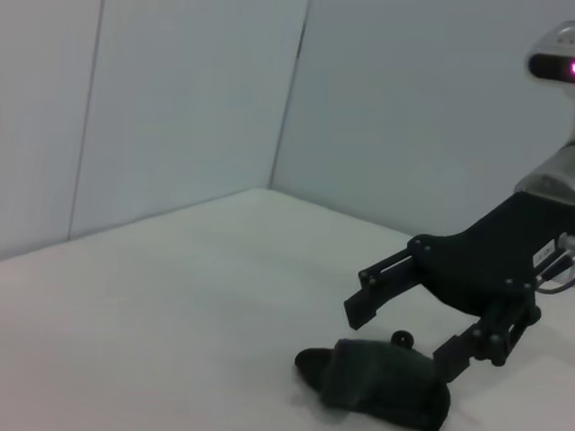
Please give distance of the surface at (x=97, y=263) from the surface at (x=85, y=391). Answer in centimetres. 19.8 cm.
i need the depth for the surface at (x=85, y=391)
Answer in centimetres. 43.4 cm.
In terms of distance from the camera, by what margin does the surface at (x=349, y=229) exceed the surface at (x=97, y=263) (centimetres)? 26.8 cm.
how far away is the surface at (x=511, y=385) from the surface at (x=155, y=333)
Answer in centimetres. 27.5 cm.
